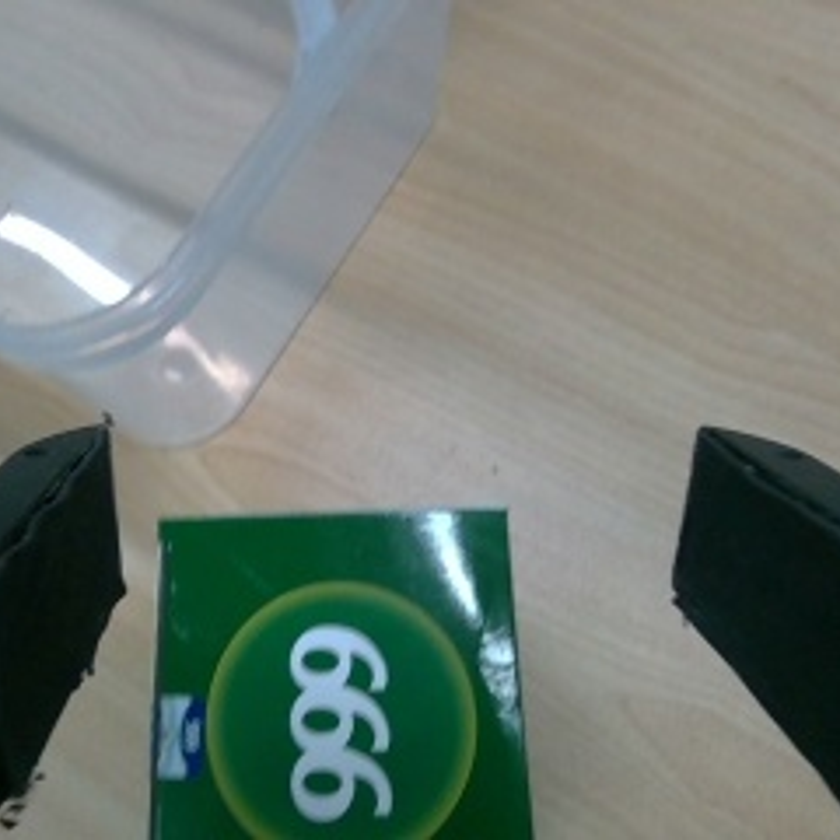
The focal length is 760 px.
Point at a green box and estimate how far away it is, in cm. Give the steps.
Position in the image: (341, 708)
Edges: (159, 675), (516, 675)
Size in pixels = 516 - 159 = 357 px
Real size ~ 7.1 cm
Depth = focal length * real size / size in pixels = 760 * 7.1 / 357 = 15.1 cm
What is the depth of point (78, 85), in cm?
29.3
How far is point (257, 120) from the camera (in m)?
0.284
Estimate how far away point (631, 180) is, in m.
0.268
